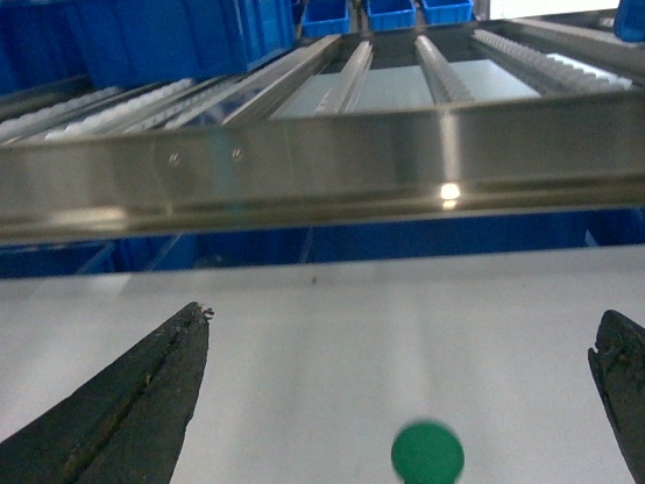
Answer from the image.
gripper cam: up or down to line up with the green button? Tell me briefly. Down in the wrist-cam view.
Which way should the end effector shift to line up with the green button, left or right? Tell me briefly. The green button? right.
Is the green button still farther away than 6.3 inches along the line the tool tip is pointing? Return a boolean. false
